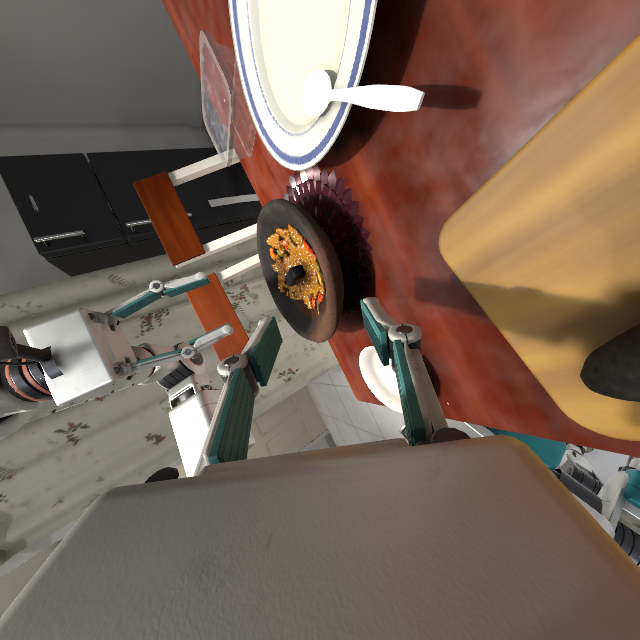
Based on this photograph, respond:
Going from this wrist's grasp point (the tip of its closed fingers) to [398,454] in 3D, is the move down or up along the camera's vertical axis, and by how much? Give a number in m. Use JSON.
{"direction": "down", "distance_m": 0.020}

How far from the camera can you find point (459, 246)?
18.0 cm

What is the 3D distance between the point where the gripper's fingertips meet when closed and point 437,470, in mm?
133

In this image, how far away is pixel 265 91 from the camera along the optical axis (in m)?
0.278

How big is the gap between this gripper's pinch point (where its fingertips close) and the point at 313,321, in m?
0.204

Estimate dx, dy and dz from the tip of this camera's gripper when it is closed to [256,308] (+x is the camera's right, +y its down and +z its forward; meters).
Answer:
(-0.472, -0.093, 1.515)

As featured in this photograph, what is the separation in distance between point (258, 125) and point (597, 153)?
0.341 m

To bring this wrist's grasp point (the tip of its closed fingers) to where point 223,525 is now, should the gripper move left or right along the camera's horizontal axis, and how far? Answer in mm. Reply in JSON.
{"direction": "left", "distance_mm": 18}

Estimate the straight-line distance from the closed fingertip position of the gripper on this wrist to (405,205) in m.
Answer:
0.156

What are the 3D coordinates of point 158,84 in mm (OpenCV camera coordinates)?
(-1317, -1921, 1852)

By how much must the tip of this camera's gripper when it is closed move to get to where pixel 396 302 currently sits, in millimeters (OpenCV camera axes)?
(95, -30, 110)

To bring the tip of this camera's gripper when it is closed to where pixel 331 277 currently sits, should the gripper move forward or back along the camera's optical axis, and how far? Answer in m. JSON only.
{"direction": "forward", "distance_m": 0.093}

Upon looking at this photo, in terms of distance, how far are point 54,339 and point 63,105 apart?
8.987 feet

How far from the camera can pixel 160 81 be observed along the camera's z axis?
184.0cm

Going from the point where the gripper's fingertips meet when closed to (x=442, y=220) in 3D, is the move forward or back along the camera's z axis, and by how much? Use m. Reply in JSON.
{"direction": "forward", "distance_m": 0.030}

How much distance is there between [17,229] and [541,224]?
274.4cm

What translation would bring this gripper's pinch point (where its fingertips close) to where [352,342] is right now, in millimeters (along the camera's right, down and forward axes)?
(58, 32, 230)

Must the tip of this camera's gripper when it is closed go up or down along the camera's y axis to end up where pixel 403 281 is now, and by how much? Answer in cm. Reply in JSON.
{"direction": "up", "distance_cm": 5.2}

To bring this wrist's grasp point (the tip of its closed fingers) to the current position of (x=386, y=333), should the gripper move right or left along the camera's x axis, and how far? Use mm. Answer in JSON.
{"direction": "right", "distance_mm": 40}

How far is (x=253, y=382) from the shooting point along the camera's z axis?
136 mm
